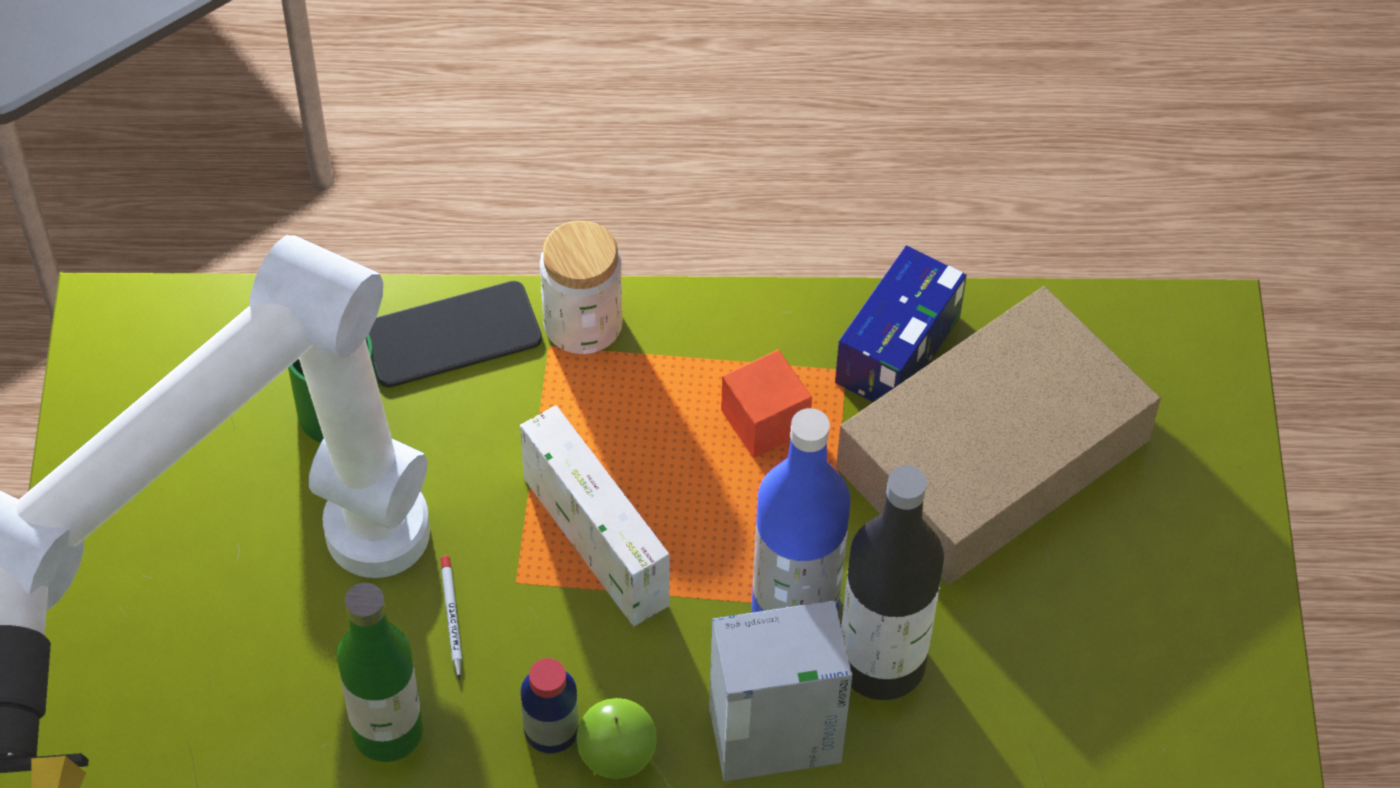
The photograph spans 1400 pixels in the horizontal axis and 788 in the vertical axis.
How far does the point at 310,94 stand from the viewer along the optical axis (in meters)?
3.55

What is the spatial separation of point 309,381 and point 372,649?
219 millimetres

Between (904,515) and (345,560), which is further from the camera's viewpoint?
(345,560)

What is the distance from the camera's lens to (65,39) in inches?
128.05

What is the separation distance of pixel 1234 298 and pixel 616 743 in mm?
753

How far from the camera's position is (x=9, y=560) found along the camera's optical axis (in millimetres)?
2154

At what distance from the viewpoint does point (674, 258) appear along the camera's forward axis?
3664mm

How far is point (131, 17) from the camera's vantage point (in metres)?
3.27

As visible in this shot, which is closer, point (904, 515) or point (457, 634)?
point (904, 515)

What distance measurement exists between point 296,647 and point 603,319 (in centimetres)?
40.6

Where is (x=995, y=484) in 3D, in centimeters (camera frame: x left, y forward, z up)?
(-25.6, 252.3, -7.8)

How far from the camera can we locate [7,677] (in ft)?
6.95

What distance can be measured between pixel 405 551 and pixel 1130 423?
646mm

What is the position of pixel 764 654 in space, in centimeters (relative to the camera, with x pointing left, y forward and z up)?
(-5.2, 233.0, -20.8)

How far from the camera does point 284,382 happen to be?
2657 millimetres

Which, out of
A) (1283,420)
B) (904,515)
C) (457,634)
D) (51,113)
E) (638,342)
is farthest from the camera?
(51,113)

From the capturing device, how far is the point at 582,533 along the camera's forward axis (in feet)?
8.27
